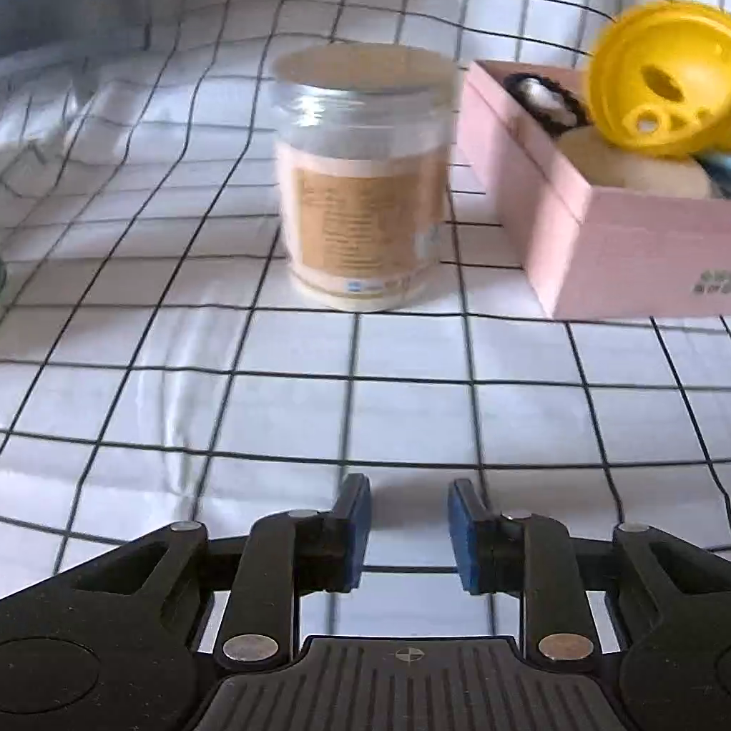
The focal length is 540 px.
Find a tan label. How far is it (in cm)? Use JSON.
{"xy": [364, 186], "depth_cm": 18.7}
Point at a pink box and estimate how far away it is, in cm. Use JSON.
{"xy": [678, 249], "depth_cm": 21.2}
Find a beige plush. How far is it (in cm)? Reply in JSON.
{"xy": [650, 169], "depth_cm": 23.2}
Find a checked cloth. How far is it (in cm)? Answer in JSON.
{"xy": [335, 407], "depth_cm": 19.6}
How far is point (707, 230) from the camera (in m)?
0.206
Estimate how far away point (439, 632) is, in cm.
14.1
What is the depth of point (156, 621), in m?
0.060
